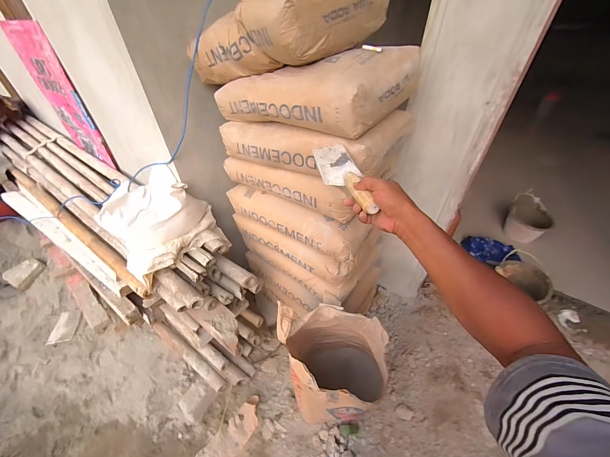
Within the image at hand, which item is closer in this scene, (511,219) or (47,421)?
(47,421)

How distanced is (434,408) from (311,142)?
4.289 ft

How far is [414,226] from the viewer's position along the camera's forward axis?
403 millimetres

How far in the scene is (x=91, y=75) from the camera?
3.331 ft

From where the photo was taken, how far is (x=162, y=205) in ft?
3.136

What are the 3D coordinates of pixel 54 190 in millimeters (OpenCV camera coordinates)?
(-1409, -216, 1435)

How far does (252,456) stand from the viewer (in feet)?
3.584

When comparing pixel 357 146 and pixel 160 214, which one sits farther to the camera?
pixel 160 214

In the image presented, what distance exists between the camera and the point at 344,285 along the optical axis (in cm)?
96.5

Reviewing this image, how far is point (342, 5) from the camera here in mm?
619

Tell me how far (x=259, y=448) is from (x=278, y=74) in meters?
1.450

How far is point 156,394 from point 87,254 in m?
0.789

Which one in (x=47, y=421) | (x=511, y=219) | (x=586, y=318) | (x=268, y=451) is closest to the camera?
(x=268, y=451)

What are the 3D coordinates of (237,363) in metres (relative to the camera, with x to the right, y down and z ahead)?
(-0.284, 0.569, 1.075)

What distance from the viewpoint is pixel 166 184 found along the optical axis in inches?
40.84

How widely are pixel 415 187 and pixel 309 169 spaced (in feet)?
1.800

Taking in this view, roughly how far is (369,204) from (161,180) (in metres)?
0.909

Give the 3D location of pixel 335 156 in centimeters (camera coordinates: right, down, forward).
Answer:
(7.6, -18.0, 64.1)

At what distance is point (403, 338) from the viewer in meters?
1.364

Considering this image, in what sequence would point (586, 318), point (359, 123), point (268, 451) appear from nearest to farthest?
1. point (359, 123)
2. point (268, 451)
3. point (586, 318)

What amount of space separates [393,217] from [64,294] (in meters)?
2.203

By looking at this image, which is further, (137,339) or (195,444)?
(137,339)

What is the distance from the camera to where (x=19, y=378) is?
1.373 metres
